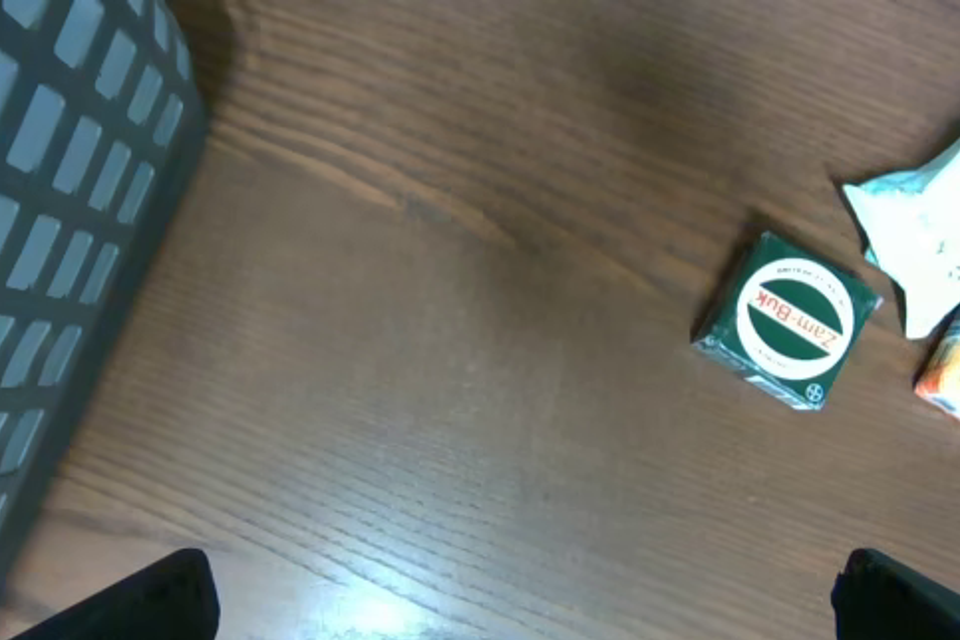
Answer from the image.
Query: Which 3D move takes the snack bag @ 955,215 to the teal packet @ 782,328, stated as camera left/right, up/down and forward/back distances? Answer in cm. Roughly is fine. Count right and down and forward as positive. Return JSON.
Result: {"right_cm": -8, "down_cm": 5, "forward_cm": -1}
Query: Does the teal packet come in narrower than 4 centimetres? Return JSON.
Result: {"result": false}
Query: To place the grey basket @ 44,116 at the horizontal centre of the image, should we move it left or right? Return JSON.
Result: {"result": "right"}
